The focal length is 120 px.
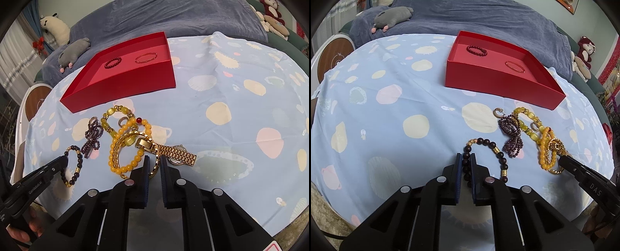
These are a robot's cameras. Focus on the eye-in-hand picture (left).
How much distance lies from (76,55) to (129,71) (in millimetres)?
1186

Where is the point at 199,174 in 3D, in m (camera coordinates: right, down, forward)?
(0.044, 0.045, 0.109)

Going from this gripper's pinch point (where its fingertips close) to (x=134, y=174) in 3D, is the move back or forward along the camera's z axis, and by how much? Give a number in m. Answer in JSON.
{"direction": "back", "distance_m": 0.037}

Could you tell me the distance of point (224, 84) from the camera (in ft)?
0.502

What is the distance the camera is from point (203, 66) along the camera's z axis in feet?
0.641

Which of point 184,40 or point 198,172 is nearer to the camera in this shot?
point 198,172

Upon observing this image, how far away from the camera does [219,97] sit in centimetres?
14.6

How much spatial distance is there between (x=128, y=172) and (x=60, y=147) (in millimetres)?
178

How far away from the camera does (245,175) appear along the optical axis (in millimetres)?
91

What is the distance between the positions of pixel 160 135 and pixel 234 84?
0.485ft

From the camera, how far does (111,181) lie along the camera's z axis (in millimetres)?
129

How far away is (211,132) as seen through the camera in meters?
0.128

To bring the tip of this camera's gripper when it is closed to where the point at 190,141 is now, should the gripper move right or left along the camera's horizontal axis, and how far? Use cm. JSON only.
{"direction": "right", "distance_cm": 3.9}

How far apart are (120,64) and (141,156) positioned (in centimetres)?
28.8

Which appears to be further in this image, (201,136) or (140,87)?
(140,87)

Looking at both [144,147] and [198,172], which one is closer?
[198,172]

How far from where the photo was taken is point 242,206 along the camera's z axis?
0.075 meters

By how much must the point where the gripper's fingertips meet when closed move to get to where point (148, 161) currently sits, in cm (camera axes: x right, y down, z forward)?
(-0.7, -0.6, -1.7)

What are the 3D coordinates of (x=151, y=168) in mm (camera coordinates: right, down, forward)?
(-4, 42, 126)

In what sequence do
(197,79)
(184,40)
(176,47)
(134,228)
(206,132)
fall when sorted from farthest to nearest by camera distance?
1. (184,40)
2. (176,47)
3. (197,79)
4. (206,132)
5. (134,228)

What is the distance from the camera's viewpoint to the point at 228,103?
0.139 metres

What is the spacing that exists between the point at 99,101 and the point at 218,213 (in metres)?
0.236

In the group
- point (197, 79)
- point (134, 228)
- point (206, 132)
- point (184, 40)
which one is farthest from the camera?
point (184, 40)

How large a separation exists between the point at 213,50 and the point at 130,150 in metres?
0.273

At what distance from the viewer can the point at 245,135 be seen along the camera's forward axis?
113 millimetres

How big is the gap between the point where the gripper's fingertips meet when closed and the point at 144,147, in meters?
0.022

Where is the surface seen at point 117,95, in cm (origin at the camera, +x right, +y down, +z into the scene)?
(-6.6, -6.0, 19.8)
